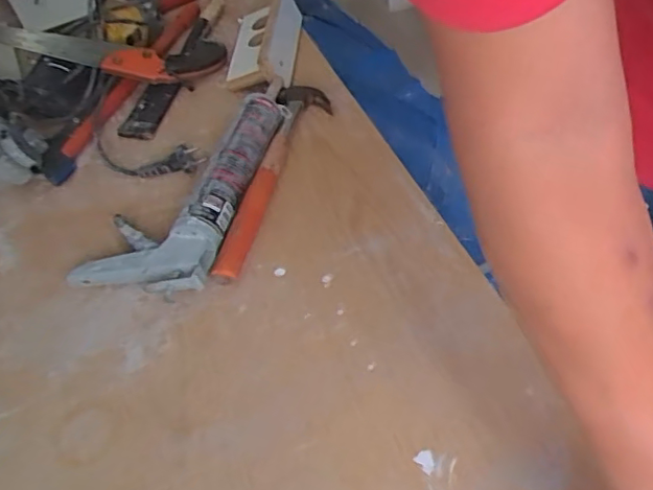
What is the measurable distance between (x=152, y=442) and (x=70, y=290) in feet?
0.66

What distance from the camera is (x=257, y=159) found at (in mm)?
732

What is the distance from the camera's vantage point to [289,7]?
36.80 inches

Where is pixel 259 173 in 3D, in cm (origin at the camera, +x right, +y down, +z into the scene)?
(-7.8, -8.3, 72.6)

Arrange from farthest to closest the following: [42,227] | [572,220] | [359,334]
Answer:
[42,227] > [359,334] > [572,220]

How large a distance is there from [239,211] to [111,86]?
1.062 ft

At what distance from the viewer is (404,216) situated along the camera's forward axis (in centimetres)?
68.8

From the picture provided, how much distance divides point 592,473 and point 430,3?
41.3 cm

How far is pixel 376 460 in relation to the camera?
0.52 m

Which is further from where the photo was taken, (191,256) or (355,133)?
(355,133)

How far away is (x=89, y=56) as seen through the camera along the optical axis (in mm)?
864

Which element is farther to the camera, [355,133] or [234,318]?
[355,133]

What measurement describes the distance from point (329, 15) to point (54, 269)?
68.32 inches

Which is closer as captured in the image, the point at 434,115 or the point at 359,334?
the point at 359,334

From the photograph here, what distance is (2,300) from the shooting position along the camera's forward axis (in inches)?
26.23

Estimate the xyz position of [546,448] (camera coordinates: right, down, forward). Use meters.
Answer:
(0.186, 0.172, 0.507)

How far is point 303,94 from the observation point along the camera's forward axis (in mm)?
835

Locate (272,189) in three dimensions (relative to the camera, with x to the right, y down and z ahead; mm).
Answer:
(-64, -65, 731)

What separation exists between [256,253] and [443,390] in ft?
0.82

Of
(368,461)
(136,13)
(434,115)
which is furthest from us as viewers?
(434,115)

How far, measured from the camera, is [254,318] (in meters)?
0.62

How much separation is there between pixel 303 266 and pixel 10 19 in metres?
0.76

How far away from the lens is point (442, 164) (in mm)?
1586
